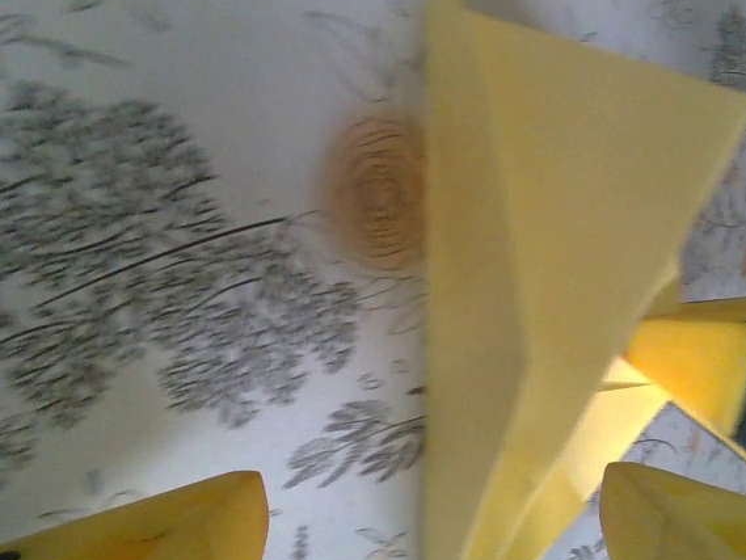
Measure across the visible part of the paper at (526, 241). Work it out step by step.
Physical size ≈ 13.4 cm
Endpoints: (425, 523), (595, 50)
Size in the image = √((595 − 425)² + (523 − 50)²) = 503 px
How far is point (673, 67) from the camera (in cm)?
22.6
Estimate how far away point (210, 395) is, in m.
0.11
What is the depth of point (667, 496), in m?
0.08
